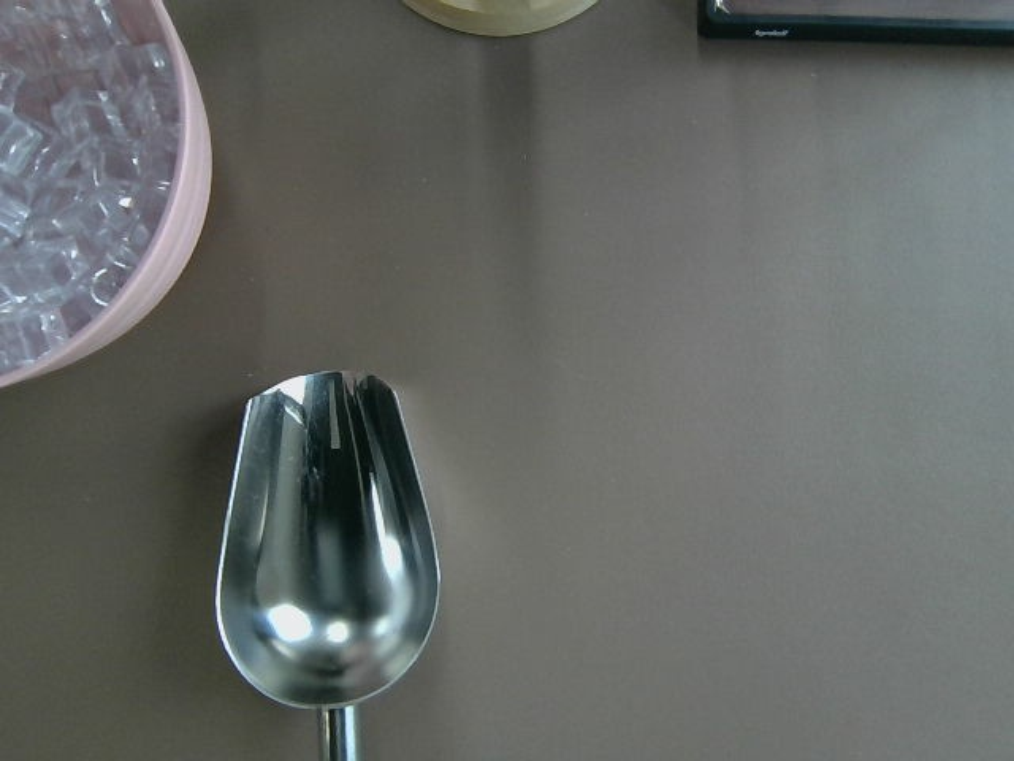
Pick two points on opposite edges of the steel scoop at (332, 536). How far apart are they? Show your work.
Actual size ≈ 14.7 cm
Opposite edges: (315, 708), (349, 373)
Size in the image = sqrt((349 - 315)^2 + (708 - 373)^2) = 337 px
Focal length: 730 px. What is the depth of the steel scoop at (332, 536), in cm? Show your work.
Distance from the camera = focal length * actual size / size in the image = 730 * 14.7 / 337 = 31.8 cm
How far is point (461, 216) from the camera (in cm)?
35.7
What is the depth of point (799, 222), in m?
0.357
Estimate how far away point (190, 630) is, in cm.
35.2
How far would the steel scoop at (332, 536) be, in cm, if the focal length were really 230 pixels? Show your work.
Distance from the camera = focal length * actual size / size in the image = 230 * 14.7 / 337 = 10.0 cm
